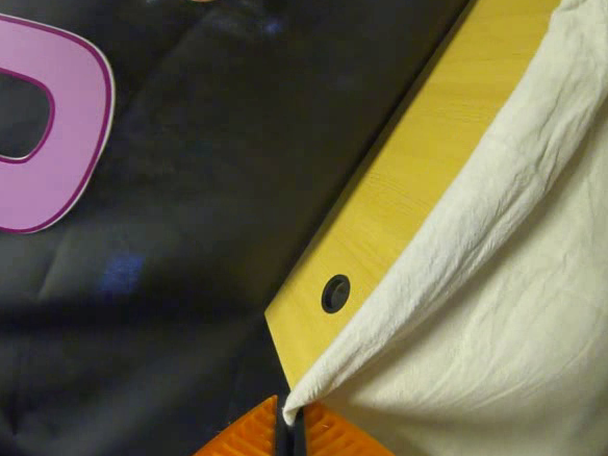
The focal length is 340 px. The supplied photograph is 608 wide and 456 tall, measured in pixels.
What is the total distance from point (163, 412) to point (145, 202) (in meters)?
0.375

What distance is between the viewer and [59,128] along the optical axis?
28.0cm

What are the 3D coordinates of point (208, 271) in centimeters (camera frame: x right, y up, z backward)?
(-13.3, -6.7, -44.7)

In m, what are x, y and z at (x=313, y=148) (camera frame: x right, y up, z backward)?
(0.014, 0.124, -0.445)

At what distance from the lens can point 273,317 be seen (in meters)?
0.521

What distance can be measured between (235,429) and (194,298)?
379 mm

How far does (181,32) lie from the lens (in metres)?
0.298

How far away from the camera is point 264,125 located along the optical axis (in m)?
0.395

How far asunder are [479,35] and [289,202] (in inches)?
17.38

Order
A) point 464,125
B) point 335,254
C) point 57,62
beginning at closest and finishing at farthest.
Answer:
point 57,62 < point 464,125 < point 335,254

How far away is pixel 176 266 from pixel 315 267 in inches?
7.94

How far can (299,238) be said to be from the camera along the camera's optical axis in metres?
0.507

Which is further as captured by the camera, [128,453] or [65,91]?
[128,453]

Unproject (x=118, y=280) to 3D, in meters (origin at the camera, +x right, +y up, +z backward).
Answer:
(-0.243, -0.074, -0.381)

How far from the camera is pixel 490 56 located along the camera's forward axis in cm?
36.1

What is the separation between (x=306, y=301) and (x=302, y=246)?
0.100 meters

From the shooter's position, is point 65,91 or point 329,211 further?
point 329,211

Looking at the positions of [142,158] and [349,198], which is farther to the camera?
[349,198]

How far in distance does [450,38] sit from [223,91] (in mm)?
416

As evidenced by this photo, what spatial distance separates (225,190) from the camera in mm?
411

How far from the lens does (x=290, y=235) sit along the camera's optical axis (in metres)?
0.494

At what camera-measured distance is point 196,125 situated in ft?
1.174

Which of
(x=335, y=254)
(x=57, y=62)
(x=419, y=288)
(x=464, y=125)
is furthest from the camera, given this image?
(x=335, y=254)
